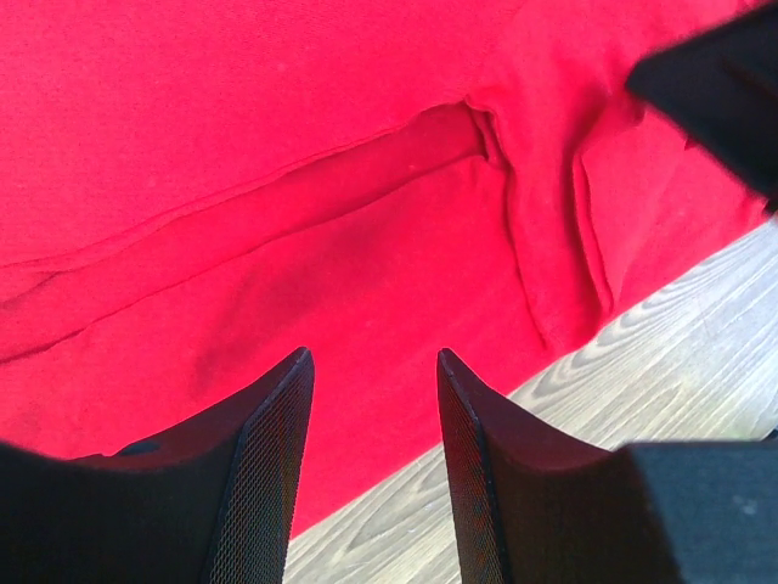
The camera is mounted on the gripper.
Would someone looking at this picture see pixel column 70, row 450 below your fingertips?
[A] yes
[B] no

A

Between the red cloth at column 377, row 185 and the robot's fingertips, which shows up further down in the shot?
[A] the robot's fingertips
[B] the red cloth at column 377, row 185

A

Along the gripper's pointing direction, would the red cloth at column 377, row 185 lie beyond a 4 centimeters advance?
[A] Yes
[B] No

A

